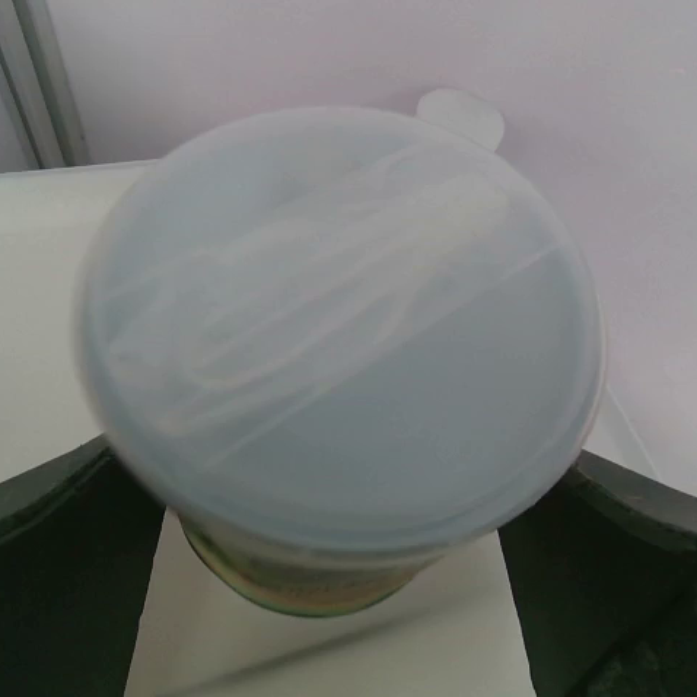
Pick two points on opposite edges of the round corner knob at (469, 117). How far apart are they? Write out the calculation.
Physical span ≈ 3.5 cm
Edge pixels: (422, 96), (503, 133)
Span in pixels = √((503 - 422)² + (133 - 96)²) = 89 px
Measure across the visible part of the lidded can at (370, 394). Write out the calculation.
Physical span ≈ 7.0 cm
Edge pixels: (217, 128), (459, 548)
Span in pixels = √((459 - 217)² + (548 - 128)²) = 485 px
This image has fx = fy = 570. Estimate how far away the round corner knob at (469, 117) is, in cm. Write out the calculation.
Depth = focal length × physical span / span in pixels = 570 × 3.5 / 89 = 22.4 cm
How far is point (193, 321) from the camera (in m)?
0.07
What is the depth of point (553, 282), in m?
0.08
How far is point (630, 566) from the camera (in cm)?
7.5
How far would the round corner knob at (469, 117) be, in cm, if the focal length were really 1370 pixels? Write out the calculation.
Depth = focal length × physical span / span in pixels = 1370 × 3.5 / 89 = 53.9 cm
